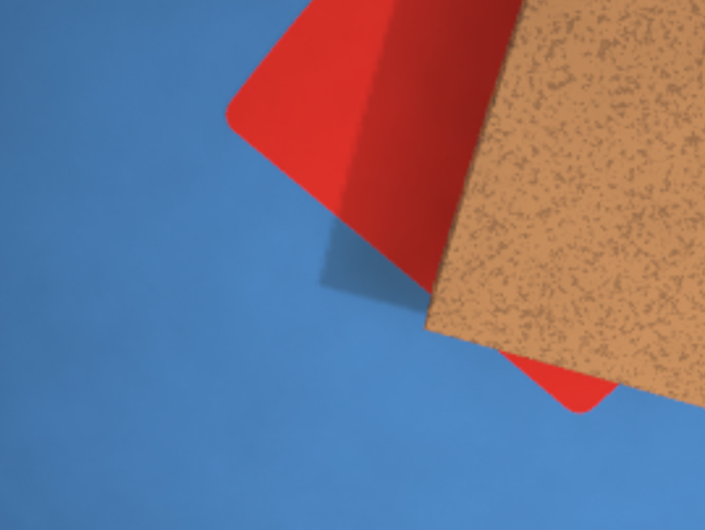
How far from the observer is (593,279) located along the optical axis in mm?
290

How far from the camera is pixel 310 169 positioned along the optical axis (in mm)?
342

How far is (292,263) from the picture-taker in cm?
35.8

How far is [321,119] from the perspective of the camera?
33.5cm

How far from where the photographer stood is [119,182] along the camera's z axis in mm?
358

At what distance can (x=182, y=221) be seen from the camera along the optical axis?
360 millimetres

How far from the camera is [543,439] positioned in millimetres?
367

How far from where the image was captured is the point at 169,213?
36.0 cm

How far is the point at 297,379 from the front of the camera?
1.235ft
